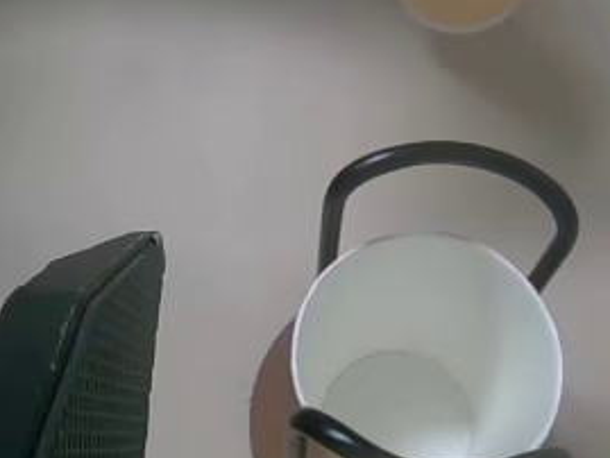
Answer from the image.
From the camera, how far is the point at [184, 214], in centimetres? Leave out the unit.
36.0

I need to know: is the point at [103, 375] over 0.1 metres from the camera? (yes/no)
no

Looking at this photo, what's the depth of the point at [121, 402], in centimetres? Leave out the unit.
8.6

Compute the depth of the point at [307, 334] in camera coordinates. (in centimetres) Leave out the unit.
25.4

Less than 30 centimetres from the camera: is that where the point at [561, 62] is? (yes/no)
no

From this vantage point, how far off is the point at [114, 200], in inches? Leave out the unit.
14.3

